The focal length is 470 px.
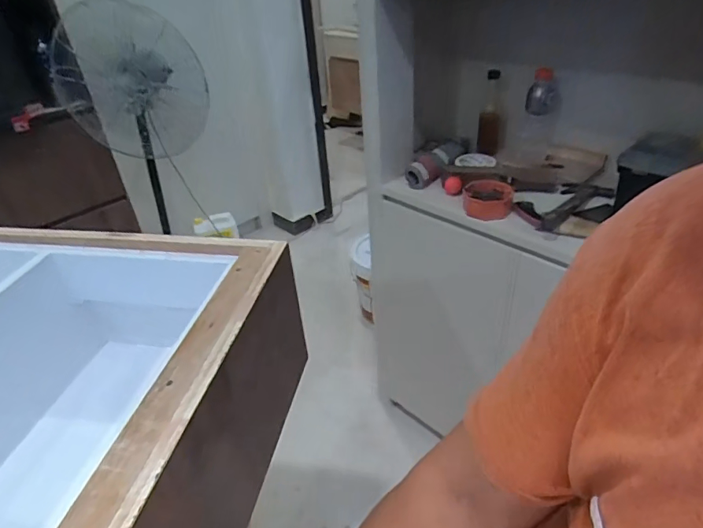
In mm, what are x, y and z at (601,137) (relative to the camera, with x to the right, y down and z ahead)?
(712, -361, 1337)

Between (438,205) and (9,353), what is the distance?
868 millimetres

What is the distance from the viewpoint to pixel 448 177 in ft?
3.575

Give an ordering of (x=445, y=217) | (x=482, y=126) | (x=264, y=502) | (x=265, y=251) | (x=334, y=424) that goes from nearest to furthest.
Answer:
1. (x=265, y=251)
2. (x=445, y=217)
3. (x=482, y=126)
4. (x=264, y=502)
5. (x=334, y=424)

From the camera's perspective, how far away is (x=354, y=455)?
1.516 metres

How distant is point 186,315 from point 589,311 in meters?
0.657

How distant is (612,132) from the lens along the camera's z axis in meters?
1.338

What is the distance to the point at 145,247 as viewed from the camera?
71.3 cm

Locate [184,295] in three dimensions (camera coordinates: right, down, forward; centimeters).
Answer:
(-26.7, 5.1, 73.9)

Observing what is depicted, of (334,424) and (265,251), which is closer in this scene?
(265,251)

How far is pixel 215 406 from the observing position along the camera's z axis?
0.478 m

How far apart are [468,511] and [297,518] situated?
1178 mm

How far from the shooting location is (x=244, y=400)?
54.4 centimetres

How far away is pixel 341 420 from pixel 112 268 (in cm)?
107.7

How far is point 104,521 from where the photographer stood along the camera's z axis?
1.188ft

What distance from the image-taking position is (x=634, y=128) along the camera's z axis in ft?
4.461

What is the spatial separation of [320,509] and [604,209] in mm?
1124

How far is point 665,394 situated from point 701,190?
10.0 centimetres

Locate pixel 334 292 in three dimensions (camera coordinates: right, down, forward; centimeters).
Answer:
(-7.9, 12.9, 208.7)

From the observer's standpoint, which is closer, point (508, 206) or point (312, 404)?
point (508, 206)

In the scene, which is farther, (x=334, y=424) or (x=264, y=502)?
(x=334, y=424)

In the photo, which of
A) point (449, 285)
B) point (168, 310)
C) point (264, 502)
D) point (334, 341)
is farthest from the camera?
point (334, 341)

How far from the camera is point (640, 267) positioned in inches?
9.28
